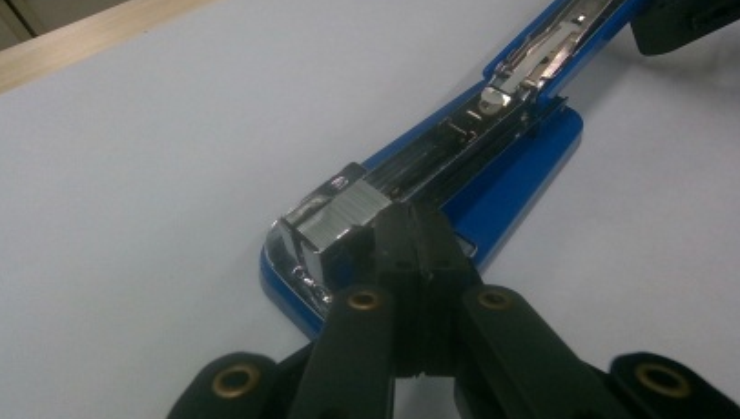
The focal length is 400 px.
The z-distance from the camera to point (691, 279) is 12.6 cm.
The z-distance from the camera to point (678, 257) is 13.1 cm.
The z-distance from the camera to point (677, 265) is 12.9 cm.
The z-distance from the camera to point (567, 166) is 15.7 cm.
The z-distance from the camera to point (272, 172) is 16.1 cm.
